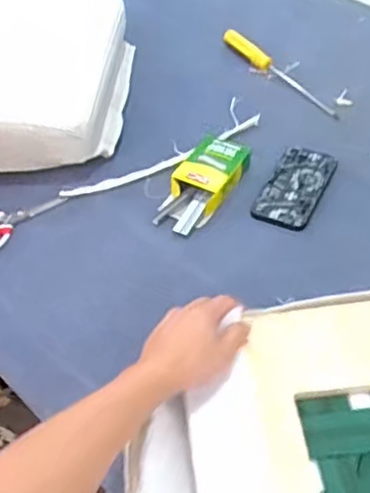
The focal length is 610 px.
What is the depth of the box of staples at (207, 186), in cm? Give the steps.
Edges: (240, 143), (172, 232)
Actual span across the line of sight ≈ 16.4 cm
Span in pixels = sqrt((240 - 172)^2 + (232 - 143)^2) = 112 px
Distance = focal length * actual span / span in pixels = 610 * 16.4 / 112 = 89.3 cm
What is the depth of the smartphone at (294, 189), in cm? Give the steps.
Edges: (314, 151), (275, 225)
Actual span across the line of sight ≈ 12.3 cm
Span in pixels = sqrt((314 - 275)^2 + (225 - 151)^2) = 84 px
Distance = focal length * actual span / span in pixels = 610 * 12.3 / 84 = 89.3 cm
